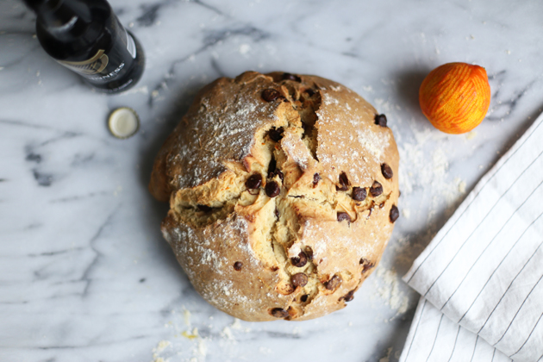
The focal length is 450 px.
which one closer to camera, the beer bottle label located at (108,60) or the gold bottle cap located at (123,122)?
beer bottle label

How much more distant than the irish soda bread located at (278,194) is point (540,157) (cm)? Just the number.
9.7

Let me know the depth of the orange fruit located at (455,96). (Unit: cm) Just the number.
42.1

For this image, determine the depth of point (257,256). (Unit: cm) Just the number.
36.9

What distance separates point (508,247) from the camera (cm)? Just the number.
46.0

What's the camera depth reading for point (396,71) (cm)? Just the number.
48.3

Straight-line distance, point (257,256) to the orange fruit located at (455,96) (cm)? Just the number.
23.6

